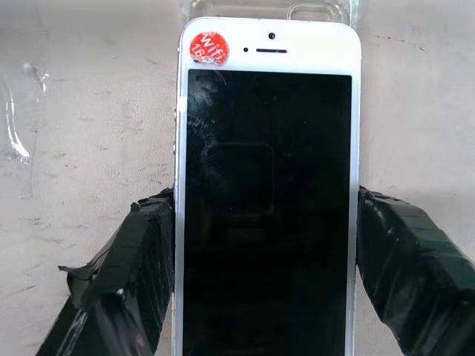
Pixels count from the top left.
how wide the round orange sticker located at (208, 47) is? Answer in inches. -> Approximately 0.5 inches.
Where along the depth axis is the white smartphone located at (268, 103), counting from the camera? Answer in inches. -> Around 3.5 inches.
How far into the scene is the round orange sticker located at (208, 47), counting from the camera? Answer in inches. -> The depth is 3.5 inches.
